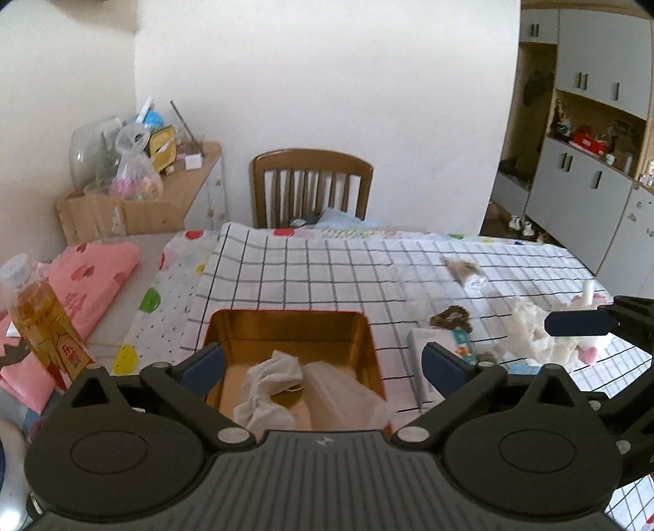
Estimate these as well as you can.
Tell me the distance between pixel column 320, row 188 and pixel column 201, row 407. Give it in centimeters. 114.2
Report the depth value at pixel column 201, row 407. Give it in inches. 2.7
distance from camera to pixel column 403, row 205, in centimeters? 133.9
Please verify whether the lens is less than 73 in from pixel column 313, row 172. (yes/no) yes
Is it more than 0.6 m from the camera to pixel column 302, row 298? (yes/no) no
